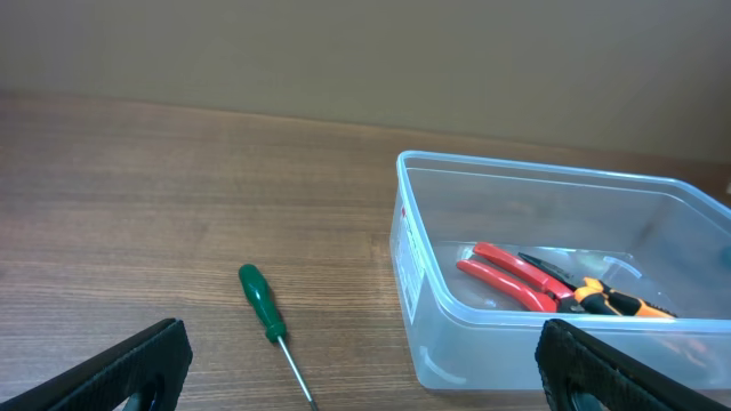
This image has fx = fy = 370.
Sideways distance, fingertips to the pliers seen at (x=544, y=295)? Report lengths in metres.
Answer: Right by 0.155 metres
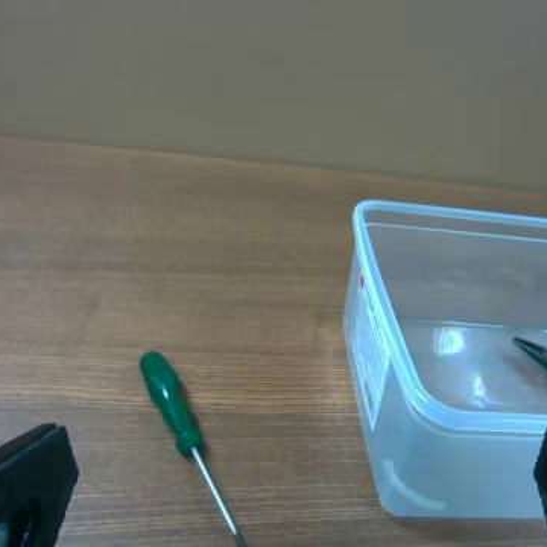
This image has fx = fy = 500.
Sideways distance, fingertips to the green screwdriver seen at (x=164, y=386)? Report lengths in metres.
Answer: Left by 0.085 metres
